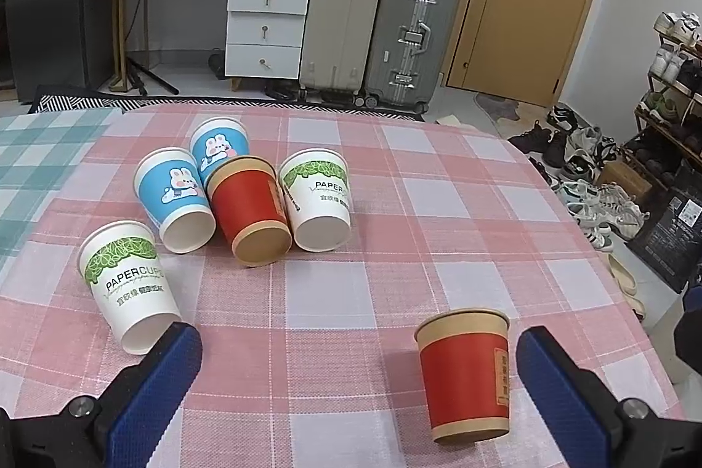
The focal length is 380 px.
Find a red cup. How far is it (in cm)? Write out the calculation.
Location: (243, 189)
Opposite edges: (234, 157), (262, 265)
Span in the image = sqrt((262 - 234)**2 + (265 - 157)**2) = 112 px
Actual span ~ 10.5 cm
Distance from the camera = focal length * actual span / span in the image = 380 * 10.5 / 112 = 35.6 cm
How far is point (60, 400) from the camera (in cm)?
19.3
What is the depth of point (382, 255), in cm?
38.0
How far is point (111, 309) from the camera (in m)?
0.219
